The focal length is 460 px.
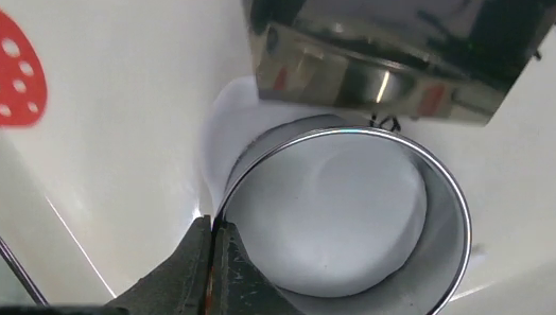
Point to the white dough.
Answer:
(330,223)

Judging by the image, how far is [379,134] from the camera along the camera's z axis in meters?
0.150

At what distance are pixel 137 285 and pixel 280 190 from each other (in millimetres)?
85

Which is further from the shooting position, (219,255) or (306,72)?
(306,72)

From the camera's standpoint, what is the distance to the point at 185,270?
0.095m

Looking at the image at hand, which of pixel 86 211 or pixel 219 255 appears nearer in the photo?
pixel 219 255

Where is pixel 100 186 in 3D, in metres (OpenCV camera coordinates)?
(-0.073, 0.012, 0.181)

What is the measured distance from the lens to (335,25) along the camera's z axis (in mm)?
158

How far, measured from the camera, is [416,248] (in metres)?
0.173

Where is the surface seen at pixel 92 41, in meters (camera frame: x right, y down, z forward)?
(-0.069, -0.043, 0.167)

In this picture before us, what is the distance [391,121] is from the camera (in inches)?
6.84

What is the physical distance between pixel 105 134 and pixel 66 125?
1.6 centimetres

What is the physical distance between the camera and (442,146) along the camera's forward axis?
0.178 meters

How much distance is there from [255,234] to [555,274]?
4.85 inches

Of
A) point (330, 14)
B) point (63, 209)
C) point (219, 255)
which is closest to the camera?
point (219, 255)

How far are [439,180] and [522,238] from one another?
2.10 inches

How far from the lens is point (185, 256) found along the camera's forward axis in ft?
0.344

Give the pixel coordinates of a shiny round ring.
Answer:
(451, 240)

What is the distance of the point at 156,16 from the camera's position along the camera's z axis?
0.165m
